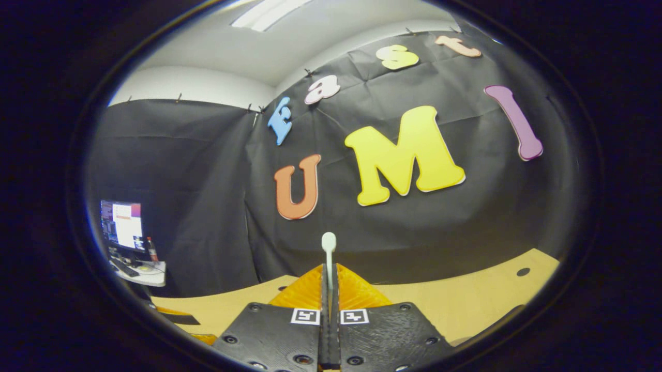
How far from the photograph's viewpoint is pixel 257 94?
1470 mm

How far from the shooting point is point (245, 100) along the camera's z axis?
4.398 feet

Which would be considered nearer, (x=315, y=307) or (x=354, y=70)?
(x=315, y=307)

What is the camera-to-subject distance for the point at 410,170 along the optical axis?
48.1 centimetres

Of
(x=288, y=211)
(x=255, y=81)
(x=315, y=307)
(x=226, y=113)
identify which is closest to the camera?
(x=315, y=307)

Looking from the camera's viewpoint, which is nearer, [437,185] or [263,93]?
[437,185]

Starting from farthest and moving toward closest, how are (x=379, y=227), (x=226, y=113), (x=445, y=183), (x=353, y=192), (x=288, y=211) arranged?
(x=226, y=113), (x=288, y=211), (x=353, y=192), (x=379, y=227), (x=445, y=183)

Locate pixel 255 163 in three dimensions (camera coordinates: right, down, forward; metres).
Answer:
(-0.550, -0.233, 1.096)

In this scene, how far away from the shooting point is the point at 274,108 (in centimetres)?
108.3

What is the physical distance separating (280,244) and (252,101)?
1.66 meters

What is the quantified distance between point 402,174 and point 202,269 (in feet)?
3.63

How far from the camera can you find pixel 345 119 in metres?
0.67

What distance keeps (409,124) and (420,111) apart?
76mm

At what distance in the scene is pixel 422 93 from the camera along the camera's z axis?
45.5cm

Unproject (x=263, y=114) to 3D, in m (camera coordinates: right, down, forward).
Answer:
(-0.588, -0.749, 1.198)

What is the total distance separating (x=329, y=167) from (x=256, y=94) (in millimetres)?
1626

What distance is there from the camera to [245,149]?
3.879 feet

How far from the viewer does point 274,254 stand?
835mm

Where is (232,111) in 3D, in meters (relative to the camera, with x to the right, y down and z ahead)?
(-0.881, -0.808, 1.119)

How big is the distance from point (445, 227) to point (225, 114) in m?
1.65

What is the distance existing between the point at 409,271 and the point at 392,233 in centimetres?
16.1

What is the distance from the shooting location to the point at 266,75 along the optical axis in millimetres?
1461

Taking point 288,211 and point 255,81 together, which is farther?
point 255,81
